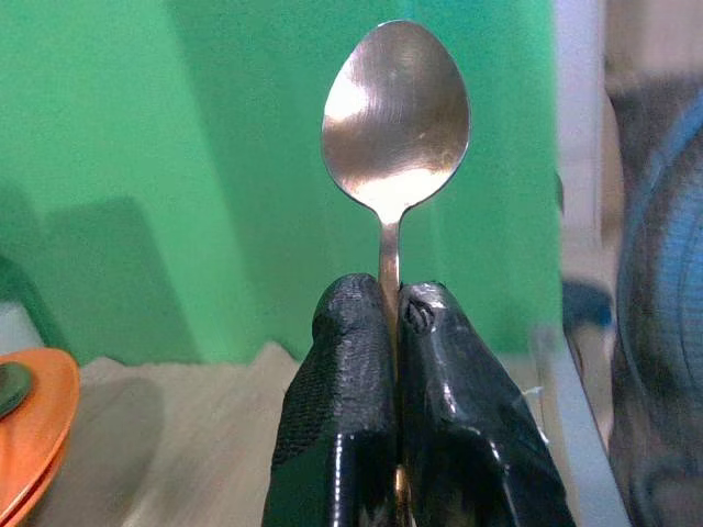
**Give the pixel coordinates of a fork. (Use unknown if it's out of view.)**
unknown

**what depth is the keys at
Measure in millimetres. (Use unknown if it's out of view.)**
unknown

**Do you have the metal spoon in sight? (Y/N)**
Y

